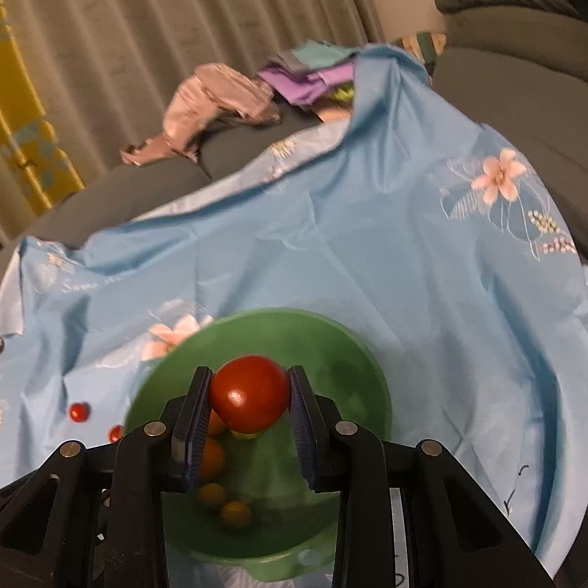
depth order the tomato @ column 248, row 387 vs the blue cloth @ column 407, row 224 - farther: The blue cloth
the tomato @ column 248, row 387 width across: 1.2 inches
